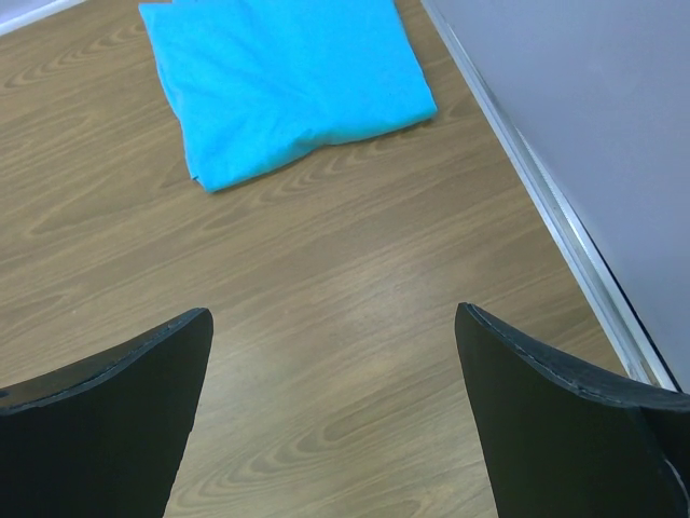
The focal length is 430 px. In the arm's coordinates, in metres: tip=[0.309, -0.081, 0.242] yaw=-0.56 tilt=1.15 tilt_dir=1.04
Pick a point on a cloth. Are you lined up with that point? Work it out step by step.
Cloth: pixel (270, 81)
Spot straight below the gripper: (362, 355)
Offset right in the picture ≈ -0.078 m
Offset up in the picture ≈ 0.246 m
Picture right, in the arm's axes = (cos(yaw), sin(yaw)) = (cos(-0.56), sin(-0.56)) = (0.847, -0.531)
Picture up, in the arm's axes = (-sin(yaw), cos(yaw)) = (0.531, 0.847)
Move = offset right * picture right + offset up * picture up = -0.078 * (0.847, -0.531) + 0.246 * (0.531, 0.847) = (0.065, 0.250) m
Goal = tip + move = (0.309, -0.081) + (0.065, 0.250) = (0.374, 0.169) m
Length of the move = sqrt(0.065^2 + 0.250^2) = 0.258 m
Lined up (within 0.02 m)? 0.258 >= 0.02, so no
